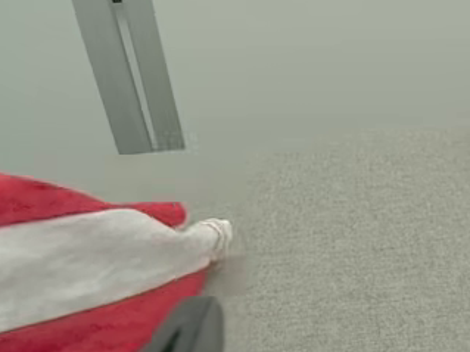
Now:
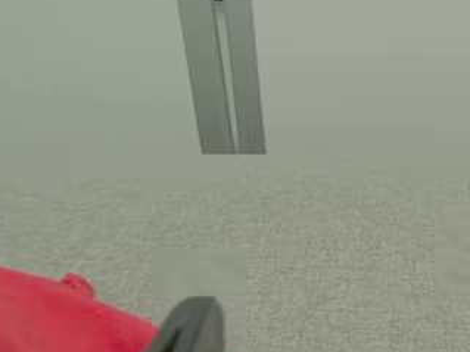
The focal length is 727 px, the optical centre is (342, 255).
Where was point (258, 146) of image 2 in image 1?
[176, 139]
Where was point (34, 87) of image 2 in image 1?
out of view
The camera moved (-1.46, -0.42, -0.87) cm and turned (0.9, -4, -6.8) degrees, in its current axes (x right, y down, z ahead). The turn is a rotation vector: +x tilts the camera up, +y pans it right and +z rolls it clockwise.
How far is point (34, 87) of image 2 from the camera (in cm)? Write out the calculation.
In image 1: out of view, so can't triangulate
Depth by eye ≈ 82.4 cm
